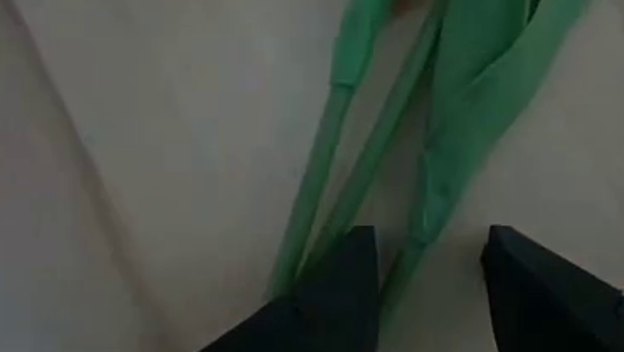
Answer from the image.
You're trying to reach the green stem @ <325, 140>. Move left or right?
left
